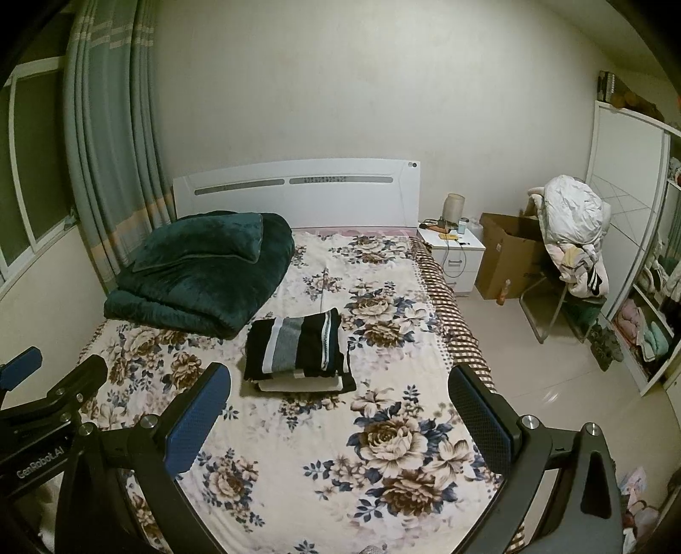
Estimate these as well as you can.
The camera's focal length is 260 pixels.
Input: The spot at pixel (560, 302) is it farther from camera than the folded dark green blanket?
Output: Yep
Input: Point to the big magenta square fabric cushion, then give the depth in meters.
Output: I can't answer that: there isn't a big magenta square fabric cushion in the photo.
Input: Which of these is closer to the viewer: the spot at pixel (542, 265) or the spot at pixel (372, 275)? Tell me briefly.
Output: The spot at pixel (372, 275), I think.
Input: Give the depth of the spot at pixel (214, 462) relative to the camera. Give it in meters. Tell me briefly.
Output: 0.56 metres, roughly.
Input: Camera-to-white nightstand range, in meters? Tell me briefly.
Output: Maybe 1.61 metres.
